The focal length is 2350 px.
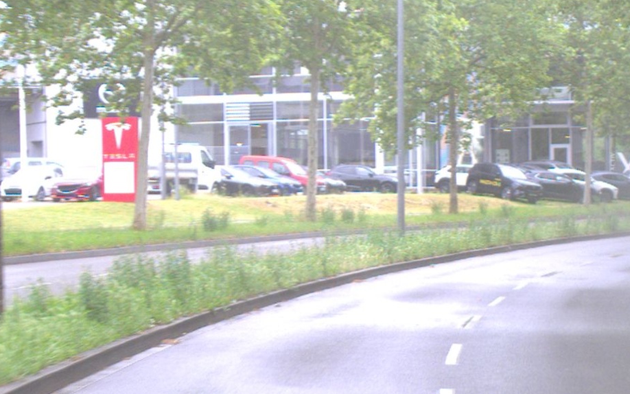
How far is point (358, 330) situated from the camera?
2588cm

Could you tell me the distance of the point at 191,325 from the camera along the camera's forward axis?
83.3ft

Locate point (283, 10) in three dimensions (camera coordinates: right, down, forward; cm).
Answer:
(-90, -522, 6640)

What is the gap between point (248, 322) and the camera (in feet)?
88.1

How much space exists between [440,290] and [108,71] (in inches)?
1196

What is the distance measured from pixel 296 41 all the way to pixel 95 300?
167ft

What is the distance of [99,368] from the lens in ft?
65.1

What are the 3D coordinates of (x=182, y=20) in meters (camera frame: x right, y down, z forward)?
(-3.41, -4.51, 60.48)

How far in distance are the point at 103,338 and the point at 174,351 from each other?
1146 mm

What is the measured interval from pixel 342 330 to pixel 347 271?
14037mm

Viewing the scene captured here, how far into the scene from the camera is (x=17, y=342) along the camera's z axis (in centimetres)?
1793

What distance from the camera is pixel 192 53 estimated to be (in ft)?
226

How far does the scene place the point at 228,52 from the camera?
67949mm

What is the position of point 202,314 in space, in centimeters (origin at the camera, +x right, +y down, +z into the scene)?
(-125, 131, 2625)

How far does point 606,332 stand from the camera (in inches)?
1045

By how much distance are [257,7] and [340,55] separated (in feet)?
35.3

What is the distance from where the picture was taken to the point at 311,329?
25718 millimetres

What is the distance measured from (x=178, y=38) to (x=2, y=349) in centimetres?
4655
